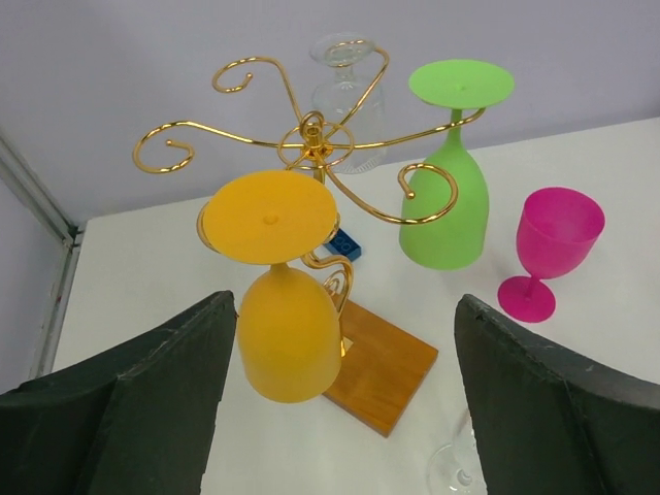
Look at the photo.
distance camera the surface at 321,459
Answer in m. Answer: 0.489m
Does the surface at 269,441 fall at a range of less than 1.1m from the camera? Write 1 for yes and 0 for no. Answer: 1
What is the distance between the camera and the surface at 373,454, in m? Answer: 0.487m
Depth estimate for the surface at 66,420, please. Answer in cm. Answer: 6.2cm
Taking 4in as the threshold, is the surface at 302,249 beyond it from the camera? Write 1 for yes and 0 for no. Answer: 1
